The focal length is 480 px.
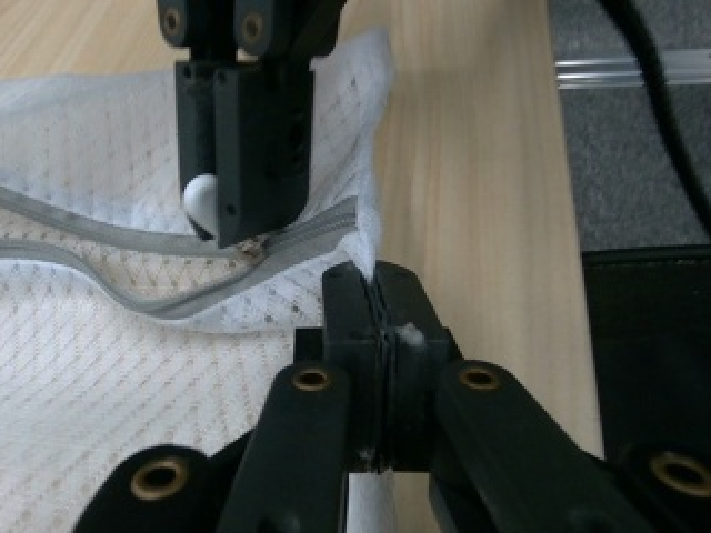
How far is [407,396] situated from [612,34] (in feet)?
3.813

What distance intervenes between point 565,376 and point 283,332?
66mm

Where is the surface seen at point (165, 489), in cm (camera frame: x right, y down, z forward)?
(-2.0, 2.4, 5.0)

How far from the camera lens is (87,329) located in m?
0.133

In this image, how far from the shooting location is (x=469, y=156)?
5.96 inches

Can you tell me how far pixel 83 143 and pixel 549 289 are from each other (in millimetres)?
158

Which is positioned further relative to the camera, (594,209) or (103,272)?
(594,209)

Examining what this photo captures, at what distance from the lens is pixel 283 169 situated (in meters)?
0.111

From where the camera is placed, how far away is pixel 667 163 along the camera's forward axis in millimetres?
852

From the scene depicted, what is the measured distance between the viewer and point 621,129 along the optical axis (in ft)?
2.948

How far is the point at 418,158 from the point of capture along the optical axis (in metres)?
0.153

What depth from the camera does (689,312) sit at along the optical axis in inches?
8.91

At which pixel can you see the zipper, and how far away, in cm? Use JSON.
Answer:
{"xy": [23, 247], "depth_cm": 14.7}

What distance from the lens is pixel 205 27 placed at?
109mm

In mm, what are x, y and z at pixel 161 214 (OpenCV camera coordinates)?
(-62, -17, 150)

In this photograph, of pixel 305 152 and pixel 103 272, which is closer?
pixel 305 152

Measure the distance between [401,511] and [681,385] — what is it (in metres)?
0.126
